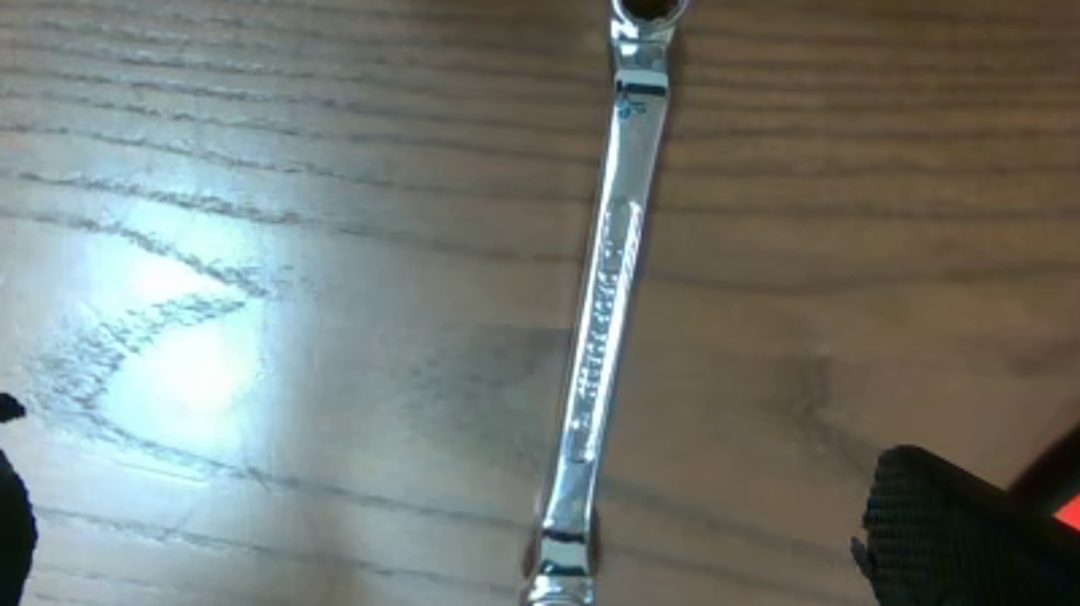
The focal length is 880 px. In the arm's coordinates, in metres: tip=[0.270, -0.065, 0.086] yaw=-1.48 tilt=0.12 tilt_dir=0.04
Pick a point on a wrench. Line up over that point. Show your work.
Wrench: at (612, 303)
Where the gripper would land: (439, 223)
Error right in the image ≈ 0.038 m
Error up in the image ≈ -0.015 m
Image right, in the arm's axes = (cos(yaw), sin(yaw)) = (cos(-1.48), sin(-1.48)) = (0.091, -0.996)
Image up, in the arm's axes = (-sin(yaw), cos(yaw)) = (0.996, 0.091)
Move = error right × image right + error up × image up = 0.038 × (0.091, -0.996) + (-0.015) × (0.996, 0.091) = (-0.011, -0.039) m
Goal = tip + move = (0.270, -0.065) + (-0.011, -0.039) = (0.259, -0.104) m
Length of the move = √((-0.011)² + (-0.039)²) = 0.041 m
Lined up before moving (within 0.02 m)? 0.041 ≥ 0.02, so no
